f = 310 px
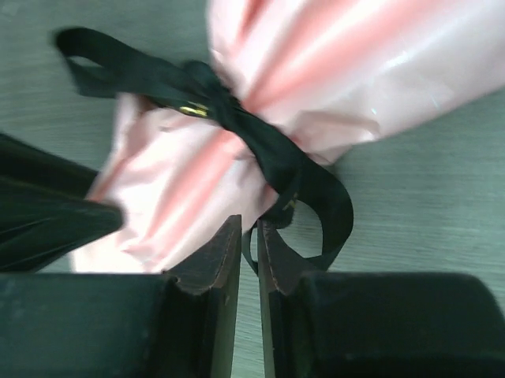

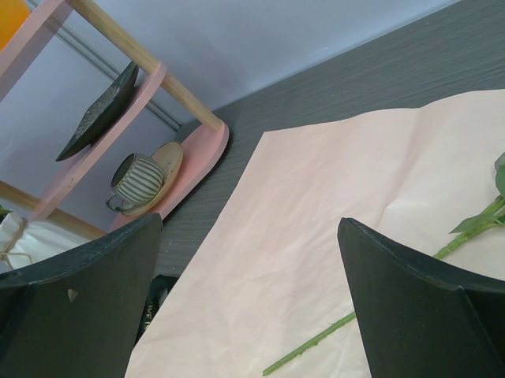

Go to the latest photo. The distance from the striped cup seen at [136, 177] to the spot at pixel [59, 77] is 0.386 metres.
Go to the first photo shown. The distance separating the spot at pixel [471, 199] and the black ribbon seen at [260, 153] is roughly 0.118 metres.
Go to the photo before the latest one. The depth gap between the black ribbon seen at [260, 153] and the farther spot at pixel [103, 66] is 0.087 metres.
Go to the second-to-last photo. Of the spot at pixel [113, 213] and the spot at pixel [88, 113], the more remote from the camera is the spot at pixel [88, 113].
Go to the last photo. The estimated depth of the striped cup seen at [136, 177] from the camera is 0.586 metres.
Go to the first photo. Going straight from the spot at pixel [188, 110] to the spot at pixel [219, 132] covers 0.019 metres.
